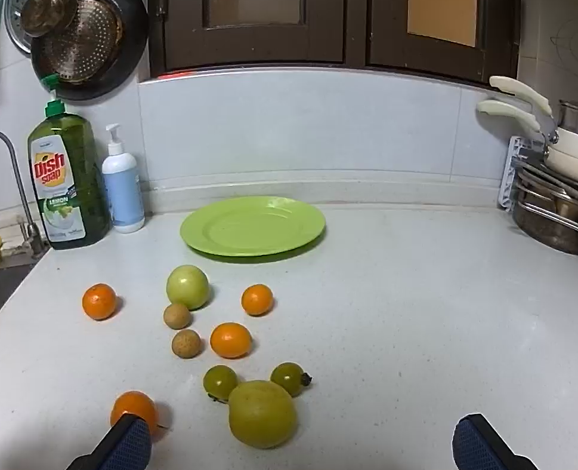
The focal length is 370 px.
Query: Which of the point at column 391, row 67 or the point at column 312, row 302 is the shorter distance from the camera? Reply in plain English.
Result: The point at column 312, row 302 is the nearer one.
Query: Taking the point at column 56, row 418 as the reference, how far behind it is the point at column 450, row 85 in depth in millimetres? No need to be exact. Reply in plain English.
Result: The point at column 450, row 85 sits 373 mm further back.
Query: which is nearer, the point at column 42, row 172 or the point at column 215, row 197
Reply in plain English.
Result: Closer: the point at column 42, row 172
